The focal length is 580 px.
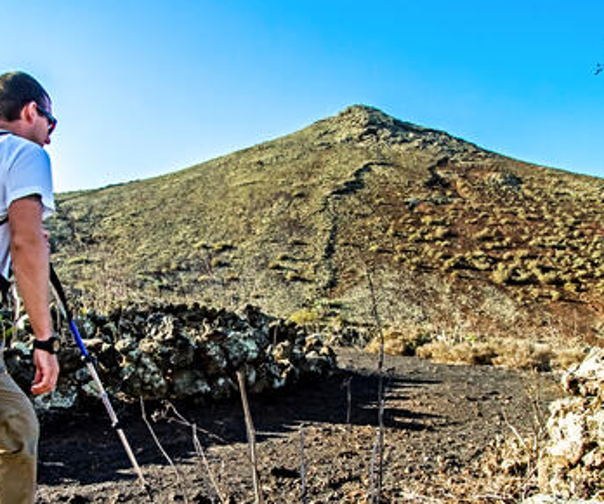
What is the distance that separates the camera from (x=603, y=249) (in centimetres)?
3411

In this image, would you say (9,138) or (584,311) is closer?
(9,138)

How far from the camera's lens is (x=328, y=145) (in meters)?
56.0

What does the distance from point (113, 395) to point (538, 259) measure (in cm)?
3146

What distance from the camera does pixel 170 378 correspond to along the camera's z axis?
5364 mm

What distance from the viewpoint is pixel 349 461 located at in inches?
153

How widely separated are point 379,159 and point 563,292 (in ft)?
80.4

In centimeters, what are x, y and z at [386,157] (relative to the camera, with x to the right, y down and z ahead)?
(697, -785, 5156)

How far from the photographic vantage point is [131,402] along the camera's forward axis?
511cm

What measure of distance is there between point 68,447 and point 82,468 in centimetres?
48

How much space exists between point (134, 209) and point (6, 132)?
133 ft

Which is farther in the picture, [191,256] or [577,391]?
[191,256]

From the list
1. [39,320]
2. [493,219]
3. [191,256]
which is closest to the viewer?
[39,320]

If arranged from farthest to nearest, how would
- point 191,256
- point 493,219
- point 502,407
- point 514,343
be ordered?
point 493,219 > point 191,256 > point 514,343 > point 502,407

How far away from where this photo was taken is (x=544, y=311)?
87.8ft

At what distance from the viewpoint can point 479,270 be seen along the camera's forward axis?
106 ft

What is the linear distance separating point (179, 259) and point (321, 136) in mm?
31539

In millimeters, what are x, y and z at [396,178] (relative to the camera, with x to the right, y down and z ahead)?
(6979, -5409, 45707)

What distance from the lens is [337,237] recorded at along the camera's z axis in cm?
3571

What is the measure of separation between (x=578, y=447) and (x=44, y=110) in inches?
109

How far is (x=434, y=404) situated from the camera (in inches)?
234

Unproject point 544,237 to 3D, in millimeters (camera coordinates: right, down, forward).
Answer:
(14206, -727, 36344)

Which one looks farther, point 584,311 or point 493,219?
point 493,219
